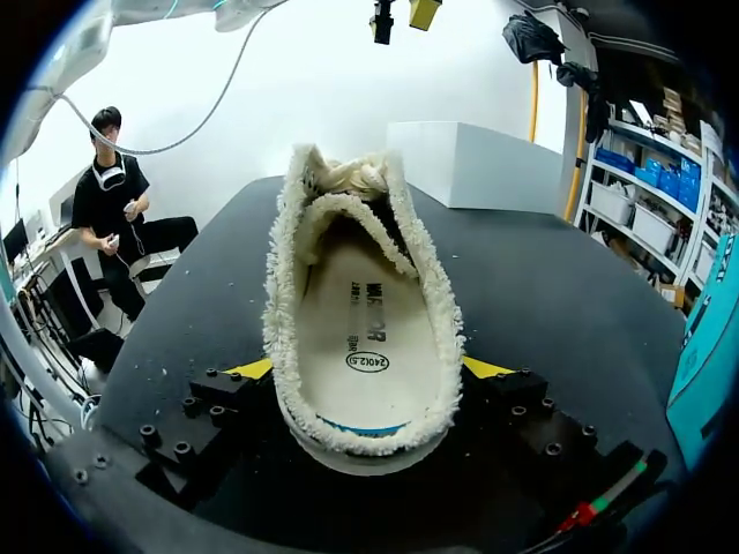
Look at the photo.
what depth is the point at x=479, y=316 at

I'd say 16cm.

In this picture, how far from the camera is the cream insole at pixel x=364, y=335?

11cm.

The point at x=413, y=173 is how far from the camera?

Maybe 48cm.

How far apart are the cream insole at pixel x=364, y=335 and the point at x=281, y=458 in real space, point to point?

Roughly 7cm in a straight line.

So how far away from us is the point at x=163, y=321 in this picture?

It's 14cm away.

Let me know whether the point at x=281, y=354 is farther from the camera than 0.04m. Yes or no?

Yes

